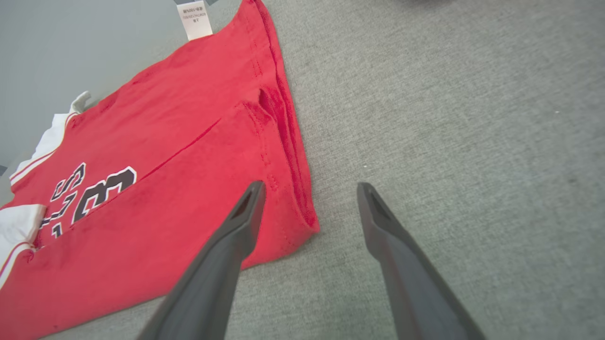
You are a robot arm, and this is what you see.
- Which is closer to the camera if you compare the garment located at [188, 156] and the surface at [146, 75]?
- the garment located at [188, 156]
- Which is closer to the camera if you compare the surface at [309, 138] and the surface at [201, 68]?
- the surface at [309, 138]
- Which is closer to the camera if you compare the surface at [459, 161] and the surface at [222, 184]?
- the surface at [459, 161]
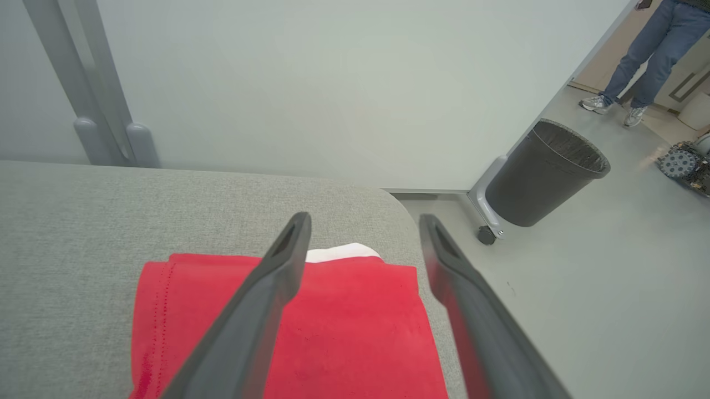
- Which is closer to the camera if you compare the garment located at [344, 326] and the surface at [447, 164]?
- the garment located at [344, 326]
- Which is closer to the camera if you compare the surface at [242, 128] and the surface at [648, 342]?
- the surface at [242, 128]
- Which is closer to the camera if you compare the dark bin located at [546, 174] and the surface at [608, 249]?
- the dark bin located at [546, 174]
